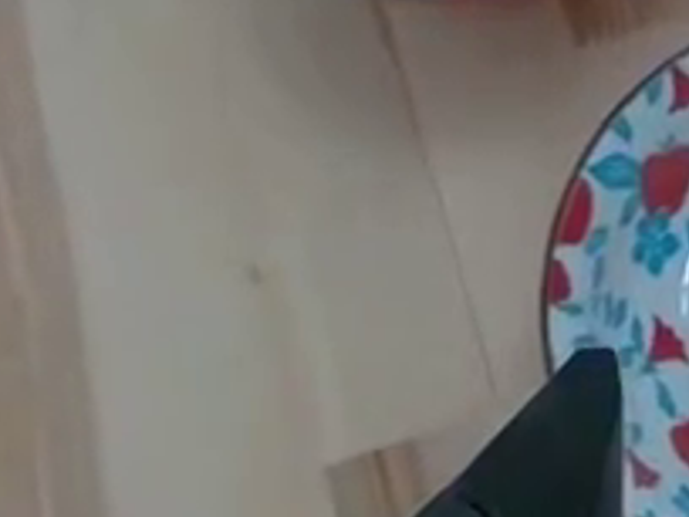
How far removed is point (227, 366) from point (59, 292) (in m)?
0.050

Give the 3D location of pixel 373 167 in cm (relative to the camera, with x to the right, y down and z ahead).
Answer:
(0.8, -2.3, 27.8)

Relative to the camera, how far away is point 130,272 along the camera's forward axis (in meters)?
0.291

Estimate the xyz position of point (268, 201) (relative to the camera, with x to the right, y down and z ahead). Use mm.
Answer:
(-17, -15, 285)

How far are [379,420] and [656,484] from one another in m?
0.079

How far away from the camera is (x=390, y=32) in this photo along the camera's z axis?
285 mm

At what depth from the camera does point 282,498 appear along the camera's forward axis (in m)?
0.266

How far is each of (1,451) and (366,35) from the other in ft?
0.444

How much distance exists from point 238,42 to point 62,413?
0.103 metres

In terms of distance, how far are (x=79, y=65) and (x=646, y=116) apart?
165mm

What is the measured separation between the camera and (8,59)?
31.7 cm

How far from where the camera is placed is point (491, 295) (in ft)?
0.860

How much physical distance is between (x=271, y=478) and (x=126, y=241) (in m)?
0.072

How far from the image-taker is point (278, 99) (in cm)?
29.0

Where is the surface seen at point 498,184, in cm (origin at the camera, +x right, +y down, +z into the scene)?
(3.8, -1.8, 26.8)

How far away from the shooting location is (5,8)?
32.1cm

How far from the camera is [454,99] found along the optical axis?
27.6 centimetres

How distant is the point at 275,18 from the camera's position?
0.296 m
